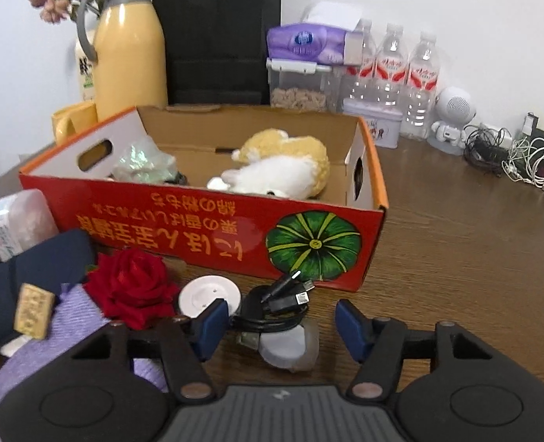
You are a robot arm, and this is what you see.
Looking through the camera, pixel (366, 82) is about 49cm away.
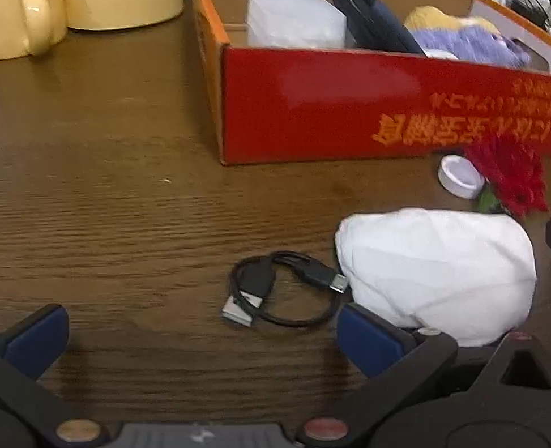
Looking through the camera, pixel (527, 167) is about 22cm away.
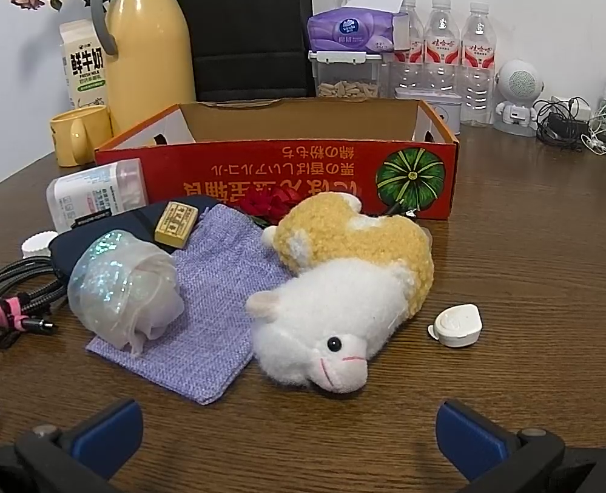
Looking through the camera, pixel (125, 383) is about 22cm away.
